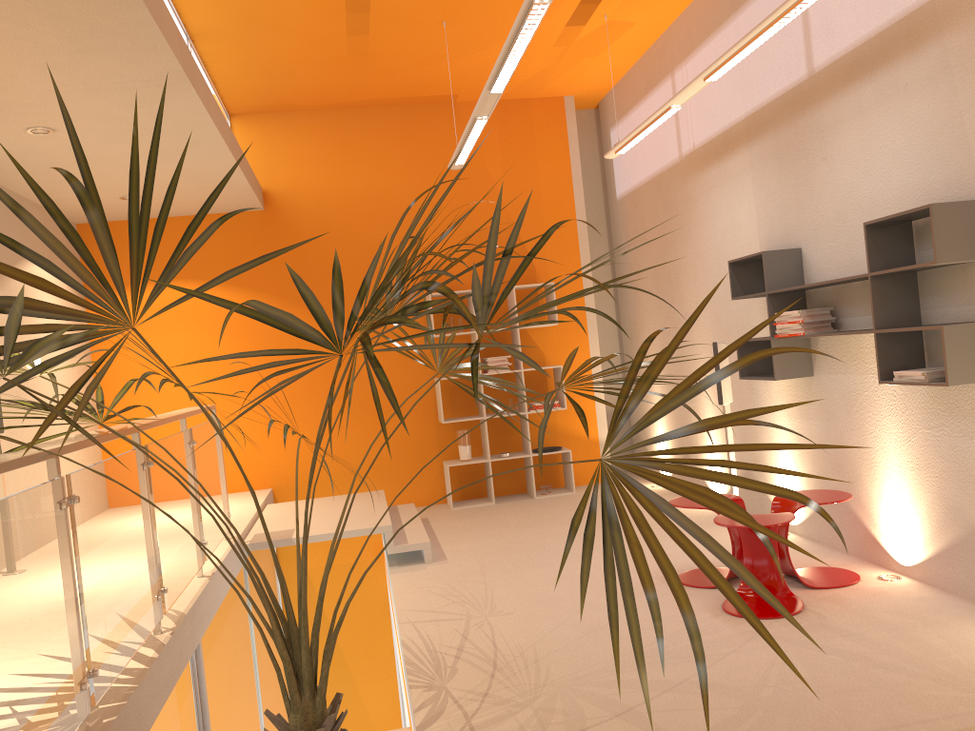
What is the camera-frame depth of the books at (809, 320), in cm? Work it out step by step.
Edges: (775, 320), (836, 318)
True size parallel to the image plane ≈ 35.8 cm
Apparent size = sqrt((836 - 775)^2 + (320 - 318)^2) = 61 px
Focal length ≈ 840 px
Distance from the camera = focal length * true size / apparent size = 840 * 35.8 / 61 = 493.0 cm
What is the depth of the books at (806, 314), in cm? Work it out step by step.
Edges: (776, 318), (831, 310)
True size parallel to the image plane ≈ 32.3 cm
Apparent size = sqrt((831 - 776)^2 + (318 - 310)^2) = 56 px
Distance from the camera = focal length * true size / apparent size = 840 * 32.3 / 56 = 484.5 cm
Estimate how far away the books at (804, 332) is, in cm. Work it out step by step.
Edges: (774, 334), (834, 329)
True size parallel to the image plane ≈ 35.1 cm
Apparent size = sqrt((834 - 774)^2 + (334 - 329)^2) = 60 px
Distance from the camera = focal length * true size / apparent size = 840 * 35.1 / 60 = 491.4 cm
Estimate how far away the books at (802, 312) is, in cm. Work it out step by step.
Edges: (779, 315), (833, 309)
True size parallel to the image plane ≈ 31.5 cm
Apparent size = sqrt((833 - 779)^2 + (315 - 309)^2) = 54 px
Distance from the camera = focal length * true size / apparent size = 840 * 31.5 / 54 = 490.0 cm
